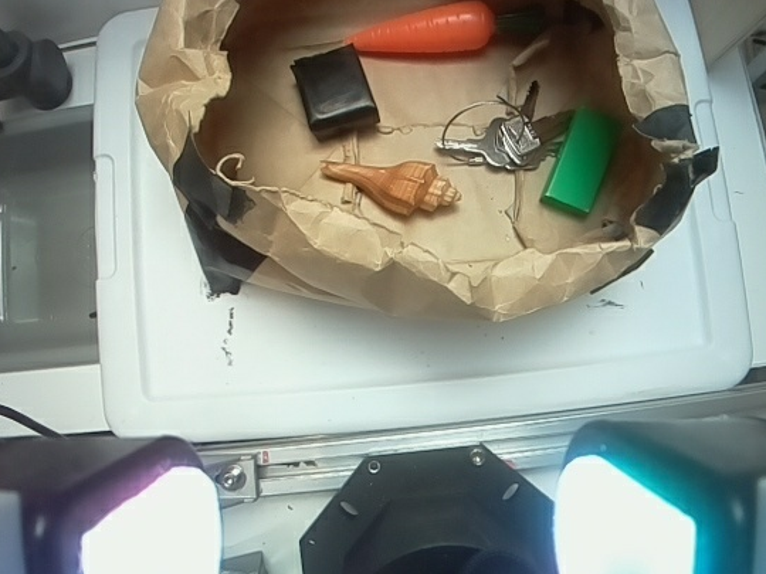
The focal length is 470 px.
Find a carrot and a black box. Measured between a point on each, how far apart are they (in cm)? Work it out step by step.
Carrot: pixel (424, 27), depth ≈ 28.5 cm
Black box: pixel (335, 92), depth ≈ 27.8 cm
Gap across the image ≈ 7.1 cm
Depth gap = 28.5 − 27.8 = 0.7 cm
Distance = √(gap across the image² + depth gap²) = √(7.1² + 0.7²) = 7.1 cm
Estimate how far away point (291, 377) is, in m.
0.289
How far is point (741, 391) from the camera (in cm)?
28.3
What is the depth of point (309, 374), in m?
0.289
